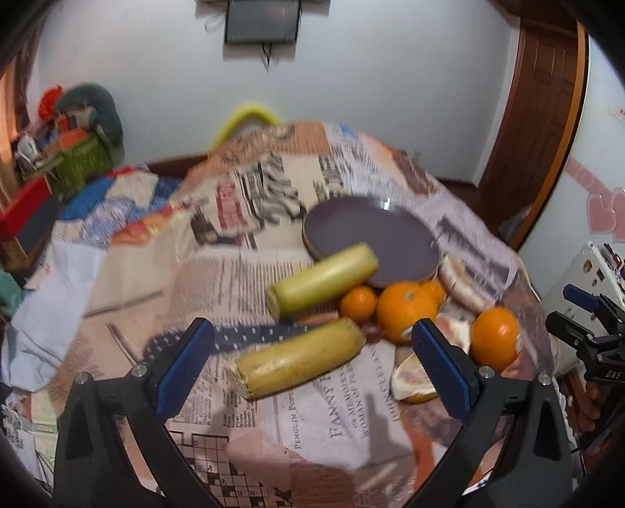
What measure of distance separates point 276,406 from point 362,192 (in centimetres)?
42.0

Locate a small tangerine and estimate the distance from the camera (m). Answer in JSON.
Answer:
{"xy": [358, 303], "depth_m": 0.222}

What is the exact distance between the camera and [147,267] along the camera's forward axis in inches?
10.13

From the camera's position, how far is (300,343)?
0.173m

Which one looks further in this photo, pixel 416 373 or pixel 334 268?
pixel 334 268

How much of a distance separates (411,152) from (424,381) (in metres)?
1.896

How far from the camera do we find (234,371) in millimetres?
155

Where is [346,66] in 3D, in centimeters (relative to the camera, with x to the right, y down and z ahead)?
(19.9, -113.8, 114.1)

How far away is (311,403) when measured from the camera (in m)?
0.158

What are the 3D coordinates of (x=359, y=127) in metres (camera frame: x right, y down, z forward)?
(0.310, -0.847, 1.469)

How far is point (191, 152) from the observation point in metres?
1.295

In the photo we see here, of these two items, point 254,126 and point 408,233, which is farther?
point 254,126

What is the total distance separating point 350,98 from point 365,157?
3.353 ft

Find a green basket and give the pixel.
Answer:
[80,166]

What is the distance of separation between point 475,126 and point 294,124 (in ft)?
6.354

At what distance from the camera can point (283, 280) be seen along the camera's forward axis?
21.6cm

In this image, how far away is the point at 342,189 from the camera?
0.471 meters

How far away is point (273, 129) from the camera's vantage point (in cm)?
63.0

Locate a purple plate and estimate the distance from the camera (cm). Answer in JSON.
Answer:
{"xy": [371, 238], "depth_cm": 33.1}

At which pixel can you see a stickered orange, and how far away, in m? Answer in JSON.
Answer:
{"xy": [496, 338], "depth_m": 0.166}

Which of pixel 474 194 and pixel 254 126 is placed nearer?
pixel 254 126
